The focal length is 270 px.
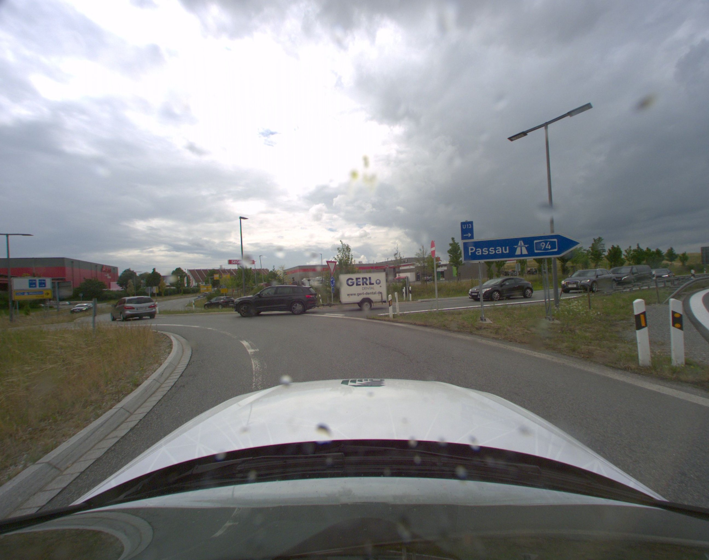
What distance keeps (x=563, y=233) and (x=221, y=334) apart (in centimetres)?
1142

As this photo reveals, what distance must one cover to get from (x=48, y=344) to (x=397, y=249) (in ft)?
124

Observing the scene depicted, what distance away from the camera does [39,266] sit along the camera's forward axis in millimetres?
66191

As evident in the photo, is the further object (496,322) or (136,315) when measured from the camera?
(136,315)

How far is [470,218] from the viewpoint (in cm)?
940

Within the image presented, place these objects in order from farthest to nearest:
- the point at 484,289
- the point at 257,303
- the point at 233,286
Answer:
the point at 233,286
the point at 484,289
the point at 257,303

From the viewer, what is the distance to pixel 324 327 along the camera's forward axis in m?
9.18

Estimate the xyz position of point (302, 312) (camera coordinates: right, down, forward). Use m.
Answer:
(-3.11, 1.86, 14.50)

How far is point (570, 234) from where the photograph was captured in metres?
8.52

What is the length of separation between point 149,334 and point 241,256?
13.6 metres

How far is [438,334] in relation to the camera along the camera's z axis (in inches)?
288

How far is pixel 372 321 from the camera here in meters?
10.3

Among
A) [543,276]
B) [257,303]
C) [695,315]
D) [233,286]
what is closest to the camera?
[695,315]

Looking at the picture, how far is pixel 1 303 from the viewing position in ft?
141

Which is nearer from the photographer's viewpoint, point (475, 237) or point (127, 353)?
point (127, 353)

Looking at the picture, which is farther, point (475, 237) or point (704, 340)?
point (475, 237)

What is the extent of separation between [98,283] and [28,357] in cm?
8644

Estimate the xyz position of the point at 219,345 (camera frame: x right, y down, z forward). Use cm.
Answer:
(-365, 172, 692)

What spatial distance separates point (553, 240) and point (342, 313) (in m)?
9.17

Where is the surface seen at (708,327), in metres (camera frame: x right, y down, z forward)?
(8.22, 1.14, 6.26)

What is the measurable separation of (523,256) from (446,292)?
2039 cm

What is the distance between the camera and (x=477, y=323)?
28.3 feet

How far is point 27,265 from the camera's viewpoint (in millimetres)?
65242
